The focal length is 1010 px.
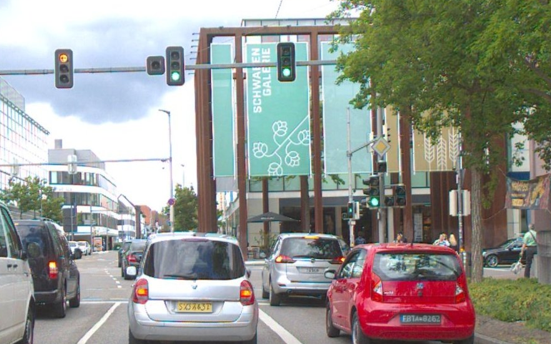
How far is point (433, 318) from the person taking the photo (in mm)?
13286

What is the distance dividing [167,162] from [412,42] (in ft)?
130

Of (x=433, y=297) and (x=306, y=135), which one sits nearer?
(x=433, y=297)

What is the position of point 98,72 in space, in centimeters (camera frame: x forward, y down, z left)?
(2796, -265, 492)

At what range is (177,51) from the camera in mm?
27854

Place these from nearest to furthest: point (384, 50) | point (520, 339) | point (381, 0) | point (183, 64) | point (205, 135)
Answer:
1. point (520, 339)
2. point (381, 0)
3. point (384, 50)
4. point (183, 64)
5. point (205, 135)

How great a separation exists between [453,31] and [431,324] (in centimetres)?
598

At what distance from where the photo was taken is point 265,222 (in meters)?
73.2

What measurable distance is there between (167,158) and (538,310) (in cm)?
4356

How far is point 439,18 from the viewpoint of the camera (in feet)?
57.6

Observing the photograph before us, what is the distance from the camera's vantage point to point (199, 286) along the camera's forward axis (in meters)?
12.2

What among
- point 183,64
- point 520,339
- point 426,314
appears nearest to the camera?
point 426,314

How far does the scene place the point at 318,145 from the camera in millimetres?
58665

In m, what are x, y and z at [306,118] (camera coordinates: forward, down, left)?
(58.80, -2.92, -1.77)

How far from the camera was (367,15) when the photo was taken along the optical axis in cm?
2244

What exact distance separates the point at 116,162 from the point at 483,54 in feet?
141

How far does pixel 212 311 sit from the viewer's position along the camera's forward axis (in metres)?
12.2

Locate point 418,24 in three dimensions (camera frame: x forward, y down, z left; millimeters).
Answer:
(18497, -2532, -2572)

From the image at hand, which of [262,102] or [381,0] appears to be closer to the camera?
[381,0]

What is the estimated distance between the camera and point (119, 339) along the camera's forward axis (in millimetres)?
15123

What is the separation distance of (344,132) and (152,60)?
32058 mm

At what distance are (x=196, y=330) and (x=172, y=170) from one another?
46.6m

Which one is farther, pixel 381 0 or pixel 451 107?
pixel 451 107
